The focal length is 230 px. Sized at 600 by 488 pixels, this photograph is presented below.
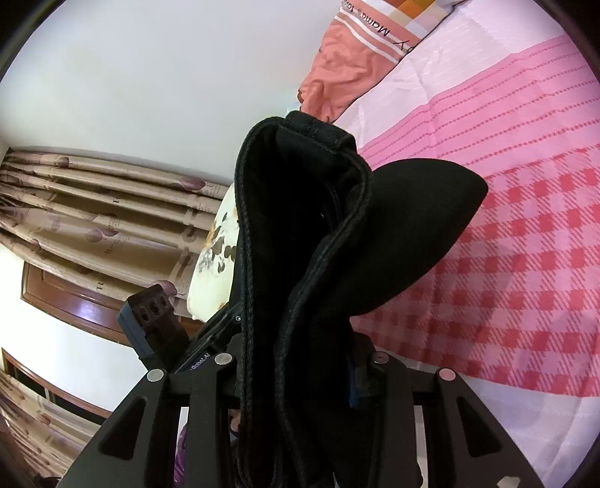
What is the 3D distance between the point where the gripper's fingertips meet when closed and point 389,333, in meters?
0.123

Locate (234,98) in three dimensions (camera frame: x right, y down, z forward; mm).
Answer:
(-206, -494, 586)

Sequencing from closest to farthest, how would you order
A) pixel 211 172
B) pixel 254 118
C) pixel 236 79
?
pixel 236 79
pixel 254 118
pixel 211 172

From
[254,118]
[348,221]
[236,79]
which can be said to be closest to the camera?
[348,221]

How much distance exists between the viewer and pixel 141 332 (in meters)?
0.169

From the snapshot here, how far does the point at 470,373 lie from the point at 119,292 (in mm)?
1256

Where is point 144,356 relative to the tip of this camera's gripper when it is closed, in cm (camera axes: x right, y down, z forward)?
(-14.6, 5.8, 3.7)

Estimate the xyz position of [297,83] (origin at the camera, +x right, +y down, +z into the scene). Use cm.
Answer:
(-0.8, -47.2, 50.8)

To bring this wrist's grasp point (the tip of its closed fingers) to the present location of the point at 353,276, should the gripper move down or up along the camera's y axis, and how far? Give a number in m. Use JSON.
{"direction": "up", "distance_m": 0.030}

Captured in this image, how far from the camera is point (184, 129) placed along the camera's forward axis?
0.738 meters

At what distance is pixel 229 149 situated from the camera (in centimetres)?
86.3

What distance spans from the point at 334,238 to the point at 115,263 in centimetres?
121.3

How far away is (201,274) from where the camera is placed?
81.4 centimetres

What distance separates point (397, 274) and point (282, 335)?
4.5cm

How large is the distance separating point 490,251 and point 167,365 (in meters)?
0.289

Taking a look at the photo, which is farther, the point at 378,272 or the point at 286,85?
the point at 286,85

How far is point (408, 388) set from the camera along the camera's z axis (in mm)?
60

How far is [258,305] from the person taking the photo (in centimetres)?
6.8

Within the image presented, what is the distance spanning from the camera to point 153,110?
60.8cm

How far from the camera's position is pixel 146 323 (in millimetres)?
185

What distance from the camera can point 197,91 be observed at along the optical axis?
0.544 metres

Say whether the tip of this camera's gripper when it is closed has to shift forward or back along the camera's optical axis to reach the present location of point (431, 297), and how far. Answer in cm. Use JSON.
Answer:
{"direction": "forward", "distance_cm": 4.3}

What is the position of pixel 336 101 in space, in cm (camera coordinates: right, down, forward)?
(7.8, -32.9, 41.0)

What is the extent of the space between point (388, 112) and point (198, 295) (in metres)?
0.804

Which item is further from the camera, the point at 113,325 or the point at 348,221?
the point at 113,325

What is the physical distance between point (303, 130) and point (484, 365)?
177 mm
